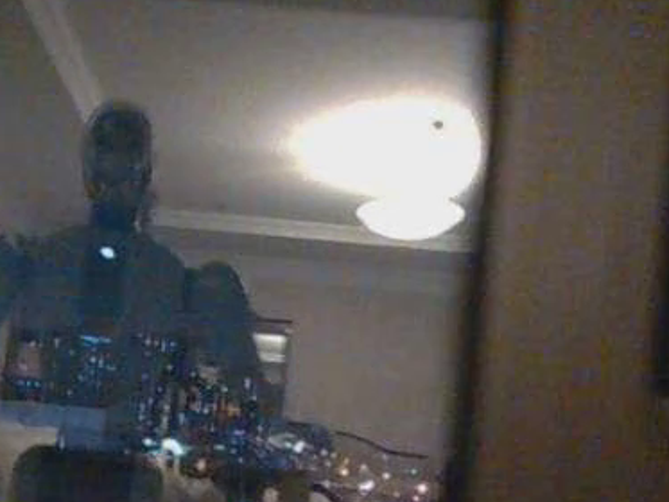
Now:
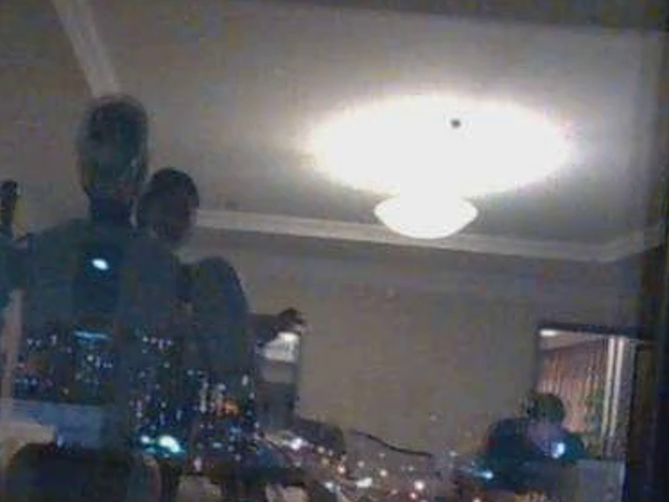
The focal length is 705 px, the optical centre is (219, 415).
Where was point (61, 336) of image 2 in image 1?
on the gripper
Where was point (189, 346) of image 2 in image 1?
on the gripper
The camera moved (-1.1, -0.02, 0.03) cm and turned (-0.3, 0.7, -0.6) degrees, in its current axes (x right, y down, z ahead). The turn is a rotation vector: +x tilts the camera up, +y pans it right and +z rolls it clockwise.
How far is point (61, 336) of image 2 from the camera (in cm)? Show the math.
Same point in image 1: it moves with the camera, so can't triangulate
Depth by eye ≈ 10.1 cm
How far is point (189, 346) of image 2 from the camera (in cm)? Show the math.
Same point in image 1: it moves with the camera, so can't triangulate
Depth by eye ≈ 10.2 cm
